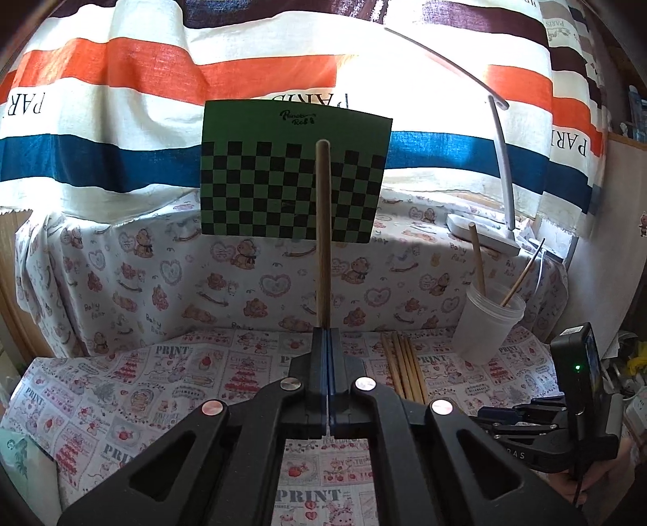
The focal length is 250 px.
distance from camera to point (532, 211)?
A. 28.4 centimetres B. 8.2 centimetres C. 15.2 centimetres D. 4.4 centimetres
A
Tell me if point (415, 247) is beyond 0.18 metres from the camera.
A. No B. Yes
B
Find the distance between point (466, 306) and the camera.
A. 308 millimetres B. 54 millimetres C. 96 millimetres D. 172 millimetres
A
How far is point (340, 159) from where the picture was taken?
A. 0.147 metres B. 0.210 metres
B
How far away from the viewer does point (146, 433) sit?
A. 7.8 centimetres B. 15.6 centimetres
B
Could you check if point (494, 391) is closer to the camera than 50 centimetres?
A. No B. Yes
B
